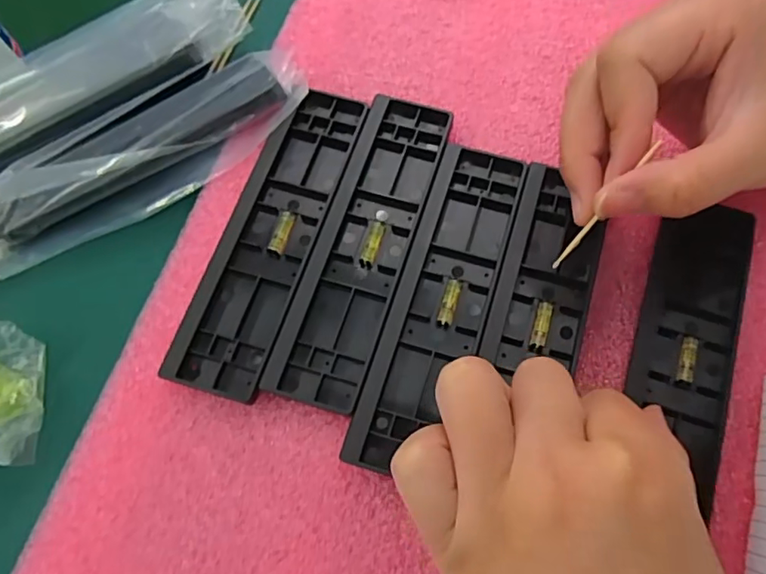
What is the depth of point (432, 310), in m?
0.249
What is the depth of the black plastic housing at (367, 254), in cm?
26.1
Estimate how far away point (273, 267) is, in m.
0.259
